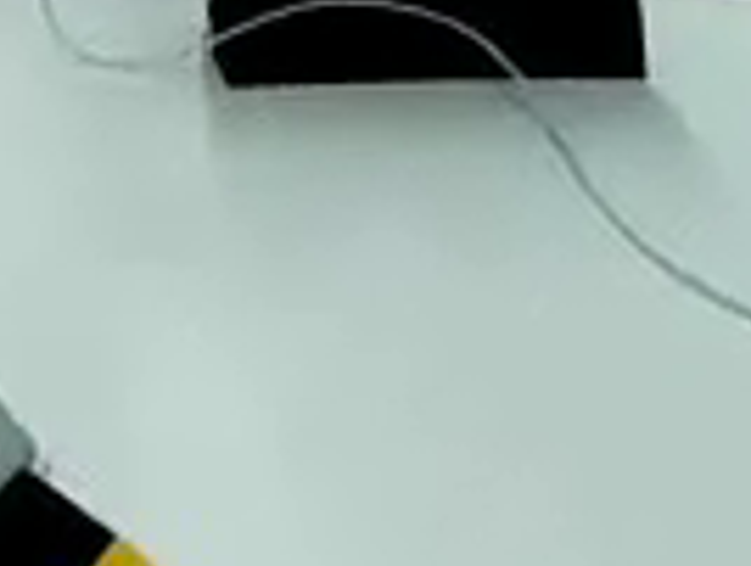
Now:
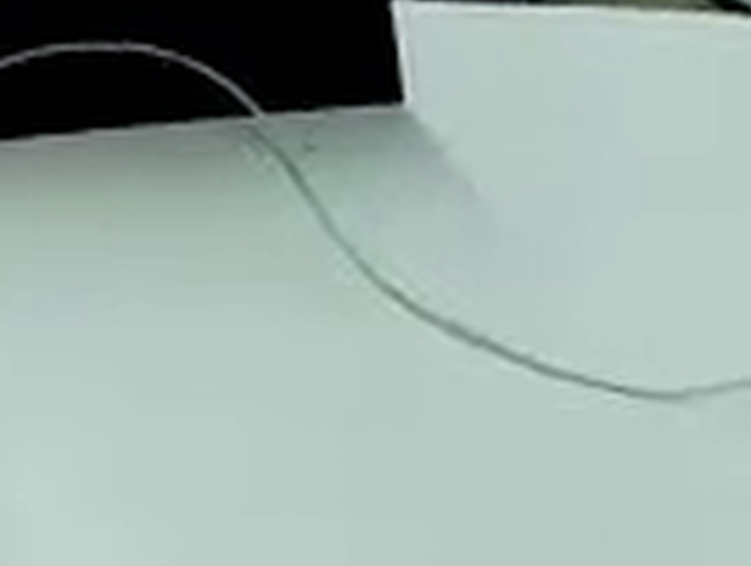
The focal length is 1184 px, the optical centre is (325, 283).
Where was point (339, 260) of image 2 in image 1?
[596, 220]
